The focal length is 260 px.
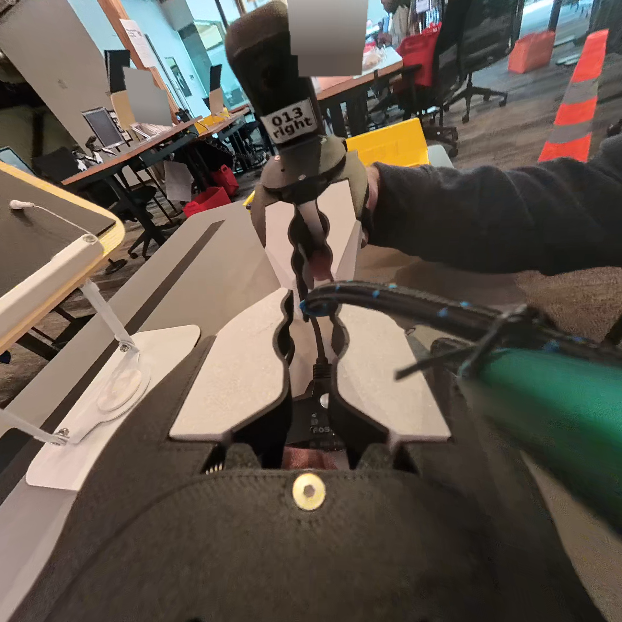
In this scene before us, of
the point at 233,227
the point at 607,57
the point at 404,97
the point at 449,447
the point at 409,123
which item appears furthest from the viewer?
the point at 607,57

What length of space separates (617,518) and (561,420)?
12 mm

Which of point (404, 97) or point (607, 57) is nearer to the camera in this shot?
point (404, 97)

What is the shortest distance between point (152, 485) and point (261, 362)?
0.039 meters

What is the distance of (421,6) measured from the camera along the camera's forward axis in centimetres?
262.7

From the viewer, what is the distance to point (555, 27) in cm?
314.5

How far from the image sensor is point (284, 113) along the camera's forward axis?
7.68 inches

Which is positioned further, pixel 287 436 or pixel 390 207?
pixel 390 207

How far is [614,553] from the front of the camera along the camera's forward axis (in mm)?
145

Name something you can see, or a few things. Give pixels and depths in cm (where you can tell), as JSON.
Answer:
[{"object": "switch", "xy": [314, 420], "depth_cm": 21.0}, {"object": "cable", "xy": [404, 299]}]

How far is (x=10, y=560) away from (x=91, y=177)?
259.7 cm

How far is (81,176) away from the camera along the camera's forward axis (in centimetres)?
200.9

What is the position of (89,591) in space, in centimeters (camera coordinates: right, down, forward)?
(-3.3, 4.1, 3.8)

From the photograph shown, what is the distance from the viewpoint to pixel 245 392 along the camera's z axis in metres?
0.073

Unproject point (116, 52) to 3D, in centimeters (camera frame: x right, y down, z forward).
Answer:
(-136.9, -182.0, 183.6)

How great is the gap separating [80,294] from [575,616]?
354.7cm

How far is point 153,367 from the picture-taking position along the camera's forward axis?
379mm

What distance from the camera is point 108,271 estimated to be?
2.836 m
